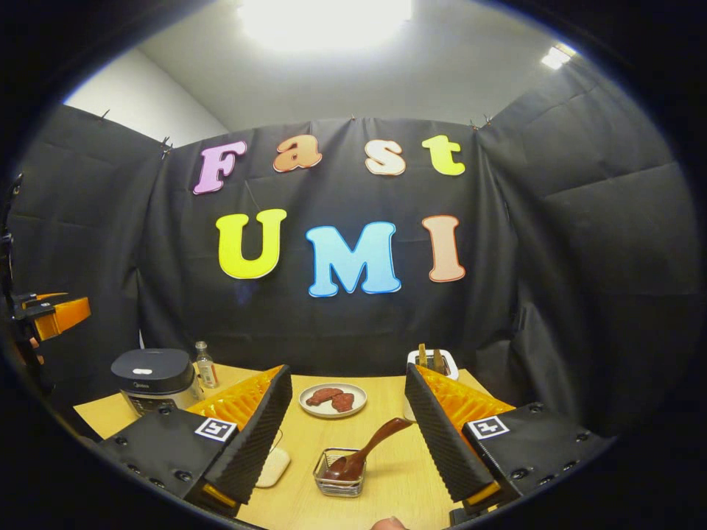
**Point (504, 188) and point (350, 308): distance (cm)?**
94.2 cm

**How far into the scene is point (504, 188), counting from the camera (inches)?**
34.8 in

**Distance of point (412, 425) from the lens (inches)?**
16.9 in

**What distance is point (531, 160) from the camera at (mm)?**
676 mm

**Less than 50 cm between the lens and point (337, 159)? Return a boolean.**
False

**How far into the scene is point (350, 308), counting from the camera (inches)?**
36.7 in

